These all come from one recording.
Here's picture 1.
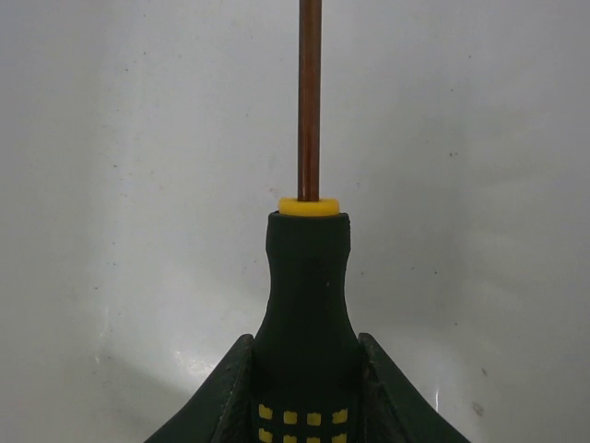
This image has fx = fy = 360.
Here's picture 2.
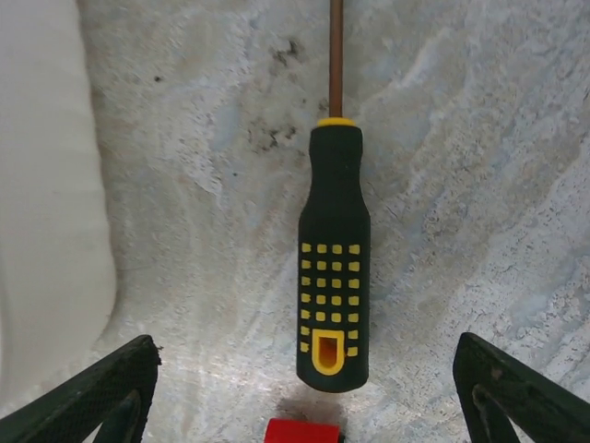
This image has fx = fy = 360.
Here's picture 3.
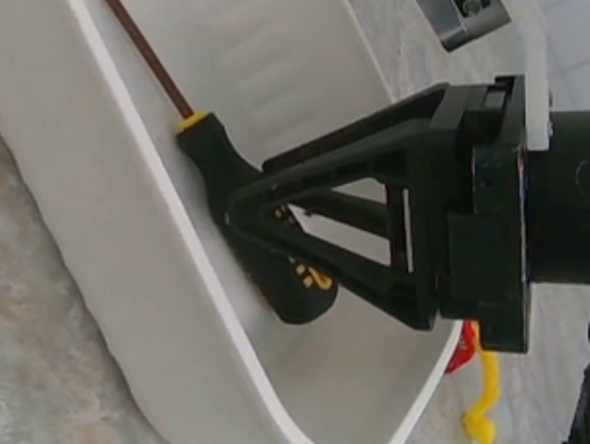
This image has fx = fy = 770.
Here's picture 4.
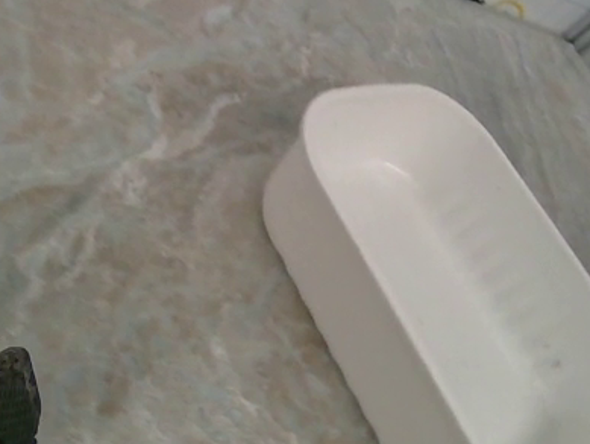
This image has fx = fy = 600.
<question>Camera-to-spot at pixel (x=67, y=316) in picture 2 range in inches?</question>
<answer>5.1 inches.</answer>
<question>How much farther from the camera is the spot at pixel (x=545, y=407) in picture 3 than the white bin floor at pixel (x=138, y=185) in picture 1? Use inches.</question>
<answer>16.2 inches.</answer>
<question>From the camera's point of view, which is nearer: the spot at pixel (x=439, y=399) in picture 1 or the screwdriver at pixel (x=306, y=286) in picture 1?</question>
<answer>The screwdriver at pixel (x=306, y=286) in picture 1.</answer>
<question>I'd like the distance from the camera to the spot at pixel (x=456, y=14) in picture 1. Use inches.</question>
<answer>4.8 inches.</answer>
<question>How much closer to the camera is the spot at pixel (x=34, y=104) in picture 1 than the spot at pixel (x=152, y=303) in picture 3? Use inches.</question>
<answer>2.8 inches.</answer>
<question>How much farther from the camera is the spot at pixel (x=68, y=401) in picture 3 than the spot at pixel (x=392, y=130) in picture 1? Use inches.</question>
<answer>4.3 inches.</answer>
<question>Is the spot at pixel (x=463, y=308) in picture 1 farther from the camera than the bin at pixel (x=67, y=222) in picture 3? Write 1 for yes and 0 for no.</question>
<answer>0</answer>
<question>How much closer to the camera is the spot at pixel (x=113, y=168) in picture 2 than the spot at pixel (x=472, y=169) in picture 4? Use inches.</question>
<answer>8.6 inches.</answer>
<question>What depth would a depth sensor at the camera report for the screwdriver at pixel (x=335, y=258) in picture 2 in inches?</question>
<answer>4.6 inches.</answer>
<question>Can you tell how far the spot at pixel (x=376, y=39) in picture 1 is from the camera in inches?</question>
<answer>5.0 inches.</answer>
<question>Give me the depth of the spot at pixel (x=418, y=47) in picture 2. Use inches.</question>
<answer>5.1 inches.</answer>
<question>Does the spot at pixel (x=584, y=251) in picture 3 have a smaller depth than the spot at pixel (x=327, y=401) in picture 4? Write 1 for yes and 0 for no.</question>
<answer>1</answer>
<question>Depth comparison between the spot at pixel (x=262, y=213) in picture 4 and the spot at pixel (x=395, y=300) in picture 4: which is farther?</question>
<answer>The spot at pixel (x=262, y=213) in picture 4.</answer>
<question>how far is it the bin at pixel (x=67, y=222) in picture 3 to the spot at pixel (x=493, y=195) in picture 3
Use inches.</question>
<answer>5.0 inches.</answer>
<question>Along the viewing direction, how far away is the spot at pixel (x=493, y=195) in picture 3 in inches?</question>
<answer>9.1 inches.</answer>
